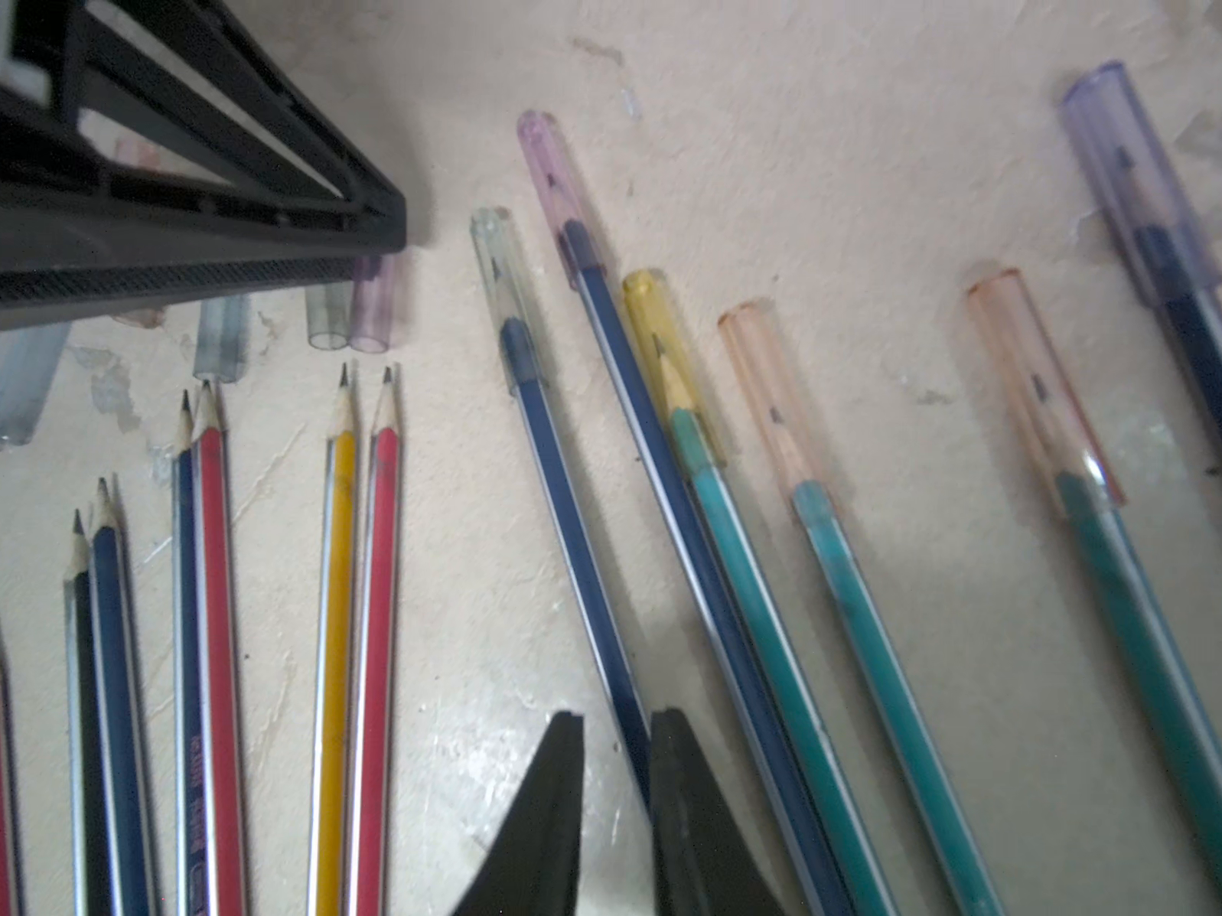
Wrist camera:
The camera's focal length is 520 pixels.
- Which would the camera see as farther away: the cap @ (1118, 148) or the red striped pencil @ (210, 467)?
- The red striped pencil
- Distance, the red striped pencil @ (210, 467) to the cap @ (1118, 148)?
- 0.227 meters
